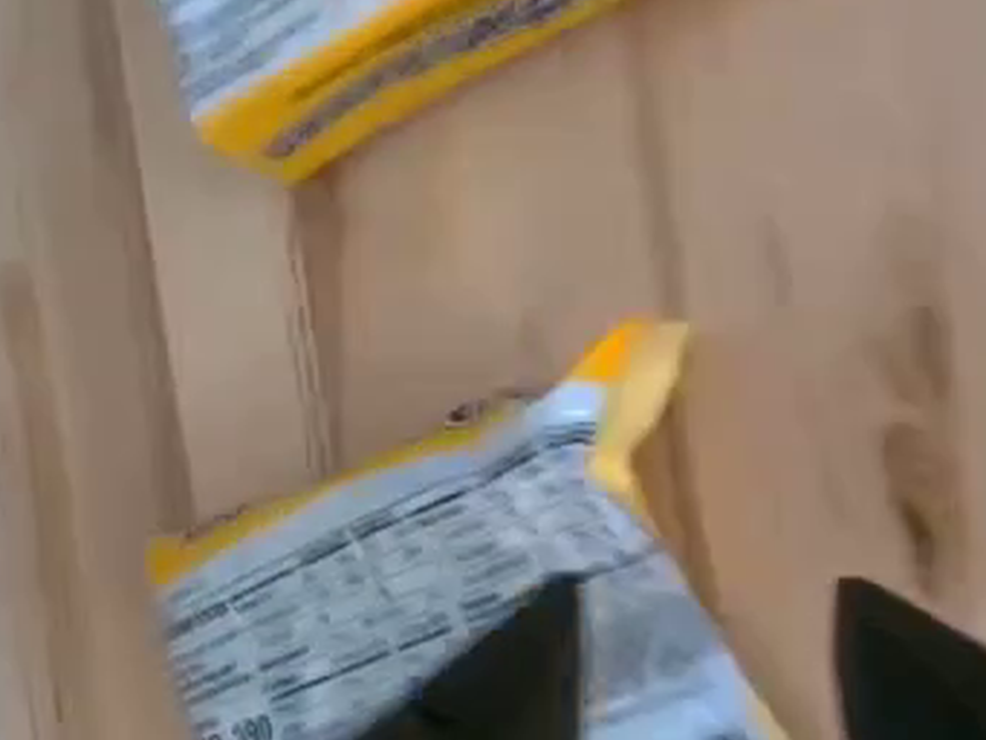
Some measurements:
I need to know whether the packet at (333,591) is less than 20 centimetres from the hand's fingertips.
yes

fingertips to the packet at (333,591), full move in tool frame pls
6.5 centimetres to the left, 2.8 centimetres down and 5.7 centimetres forward

